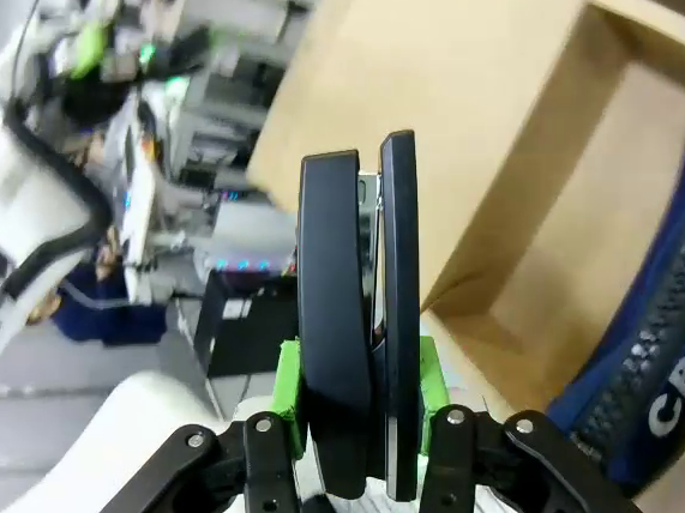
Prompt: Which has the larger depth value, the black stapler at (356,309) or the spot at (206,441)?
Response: the black stapler at (356,309)

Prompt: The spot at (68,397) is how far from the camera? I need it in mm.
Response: 2671 millimeters

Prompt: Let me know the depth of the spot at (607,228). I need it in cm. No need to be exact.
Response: 26 centimeters

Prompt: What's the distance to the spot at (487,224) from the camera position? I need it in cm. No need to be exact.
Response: 27 centimeters

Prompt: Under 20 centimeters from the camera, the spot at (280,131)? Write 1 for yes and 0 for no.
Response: 0

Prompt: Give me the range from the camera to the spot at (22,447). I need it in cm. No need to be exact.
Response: 220 centimeters

